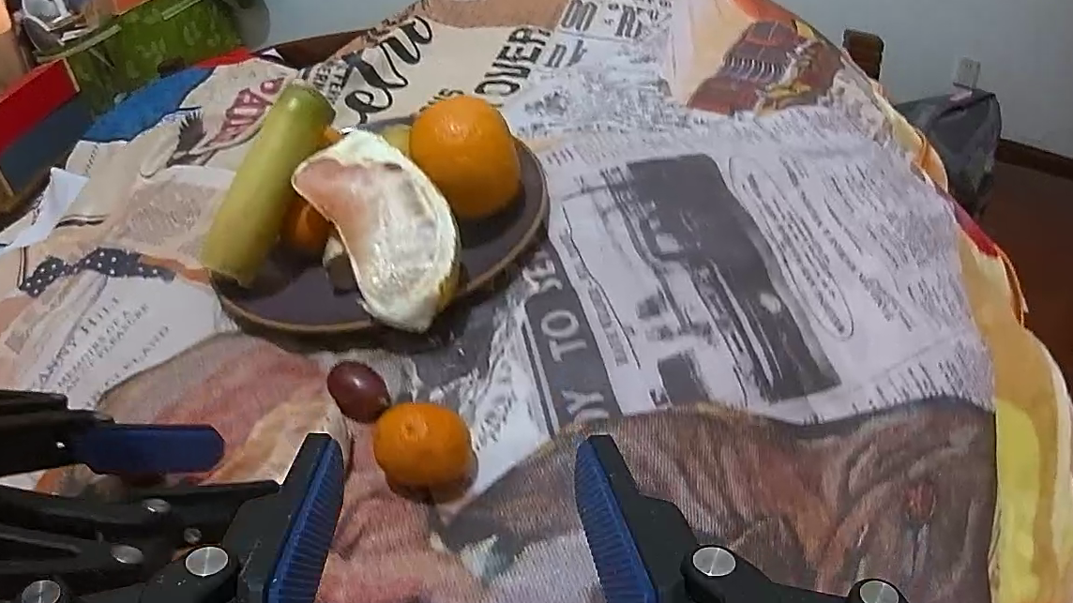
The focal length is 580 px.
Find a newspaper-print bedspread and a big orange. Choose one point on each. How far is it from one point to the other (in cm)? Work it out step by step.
Newspaper-print bedspread: at (761, 292), depth ≈ 24.7 cm
Big orange: at (463, 143), depth ≈ 27.0 cm
Offset across the image ≈ 15.7 cm
Depth offset = 27.0 - 24.7 = 2.3 cm
Straight-line distance = √(offset across the image² + depth offset²) = √(15.7² + 2.3²) = 15.9 cm
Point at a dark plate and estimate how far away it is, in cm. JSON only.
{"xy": [292, 295], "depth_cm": 29.1}
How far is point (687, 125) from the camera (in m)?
0.369
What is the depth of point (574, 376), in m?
0.224
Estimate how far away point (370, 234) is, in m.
0.252
